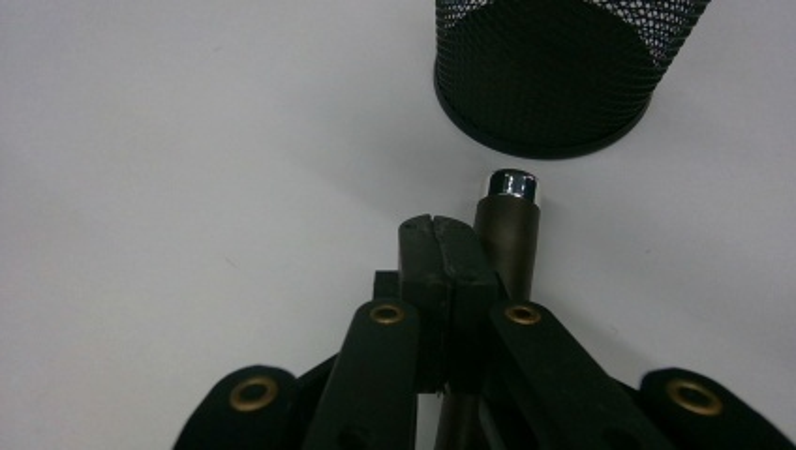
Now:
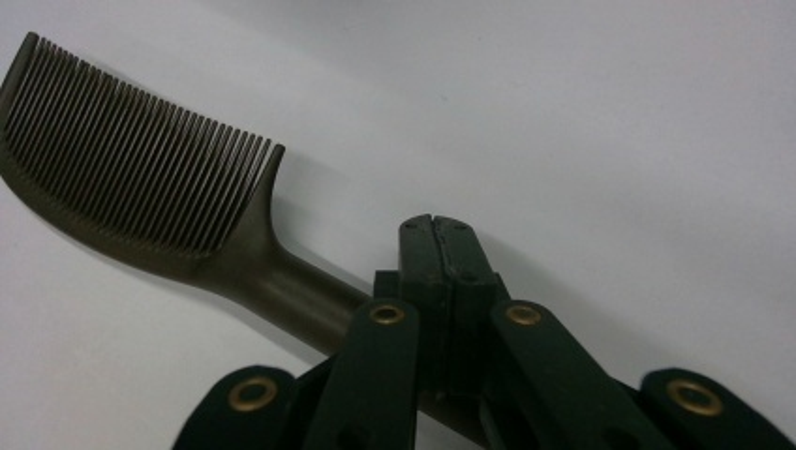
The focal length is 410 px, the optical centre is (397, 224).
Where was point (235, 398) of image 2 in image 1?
on the gripper
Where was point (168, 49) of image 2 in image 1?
[290, 235]
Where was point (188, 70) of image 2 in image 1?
[313, 264]
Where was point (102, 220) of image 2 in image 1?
out of view
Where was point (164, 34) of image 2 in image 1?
[286, 216]
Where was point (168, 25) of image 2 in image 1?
[290, 205]
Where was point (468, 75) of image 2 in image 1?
[641, 304]
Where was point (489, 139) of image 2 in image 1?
hidden
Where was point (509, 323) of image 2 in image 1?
on the gripper
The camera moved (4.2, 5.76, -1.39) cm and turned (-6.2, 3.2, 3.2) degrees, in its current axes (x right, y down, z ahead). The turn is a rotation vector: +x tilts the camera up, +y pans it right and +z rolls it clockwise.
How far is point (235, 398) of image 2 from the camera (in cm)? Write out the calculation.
Match in image 1: it moves with the camera, so can't triangulate
Depth ≈ 5.4 cm
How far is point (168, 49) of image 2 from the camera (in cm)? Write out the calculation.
Match in image 1: (290, 235)
Lens distortion: small
Corrected for the turn = (290, 235) rotated by (6.2, -3.2, -3.2) degrees = (264, 197)
Shift in y = 197 − 49 = 148 px
Pixels from centre = 197 − 224 = -27 px
Depth = (focal length × move down − pixels from centre × move ahead) ÷ shift = (410 × 5.76 − (-27) × (-1.39)) ÷ 148 = (2361.6 − 37.53) ÷ 148 = 2324.07 ÷ 148 = 15.7 cm
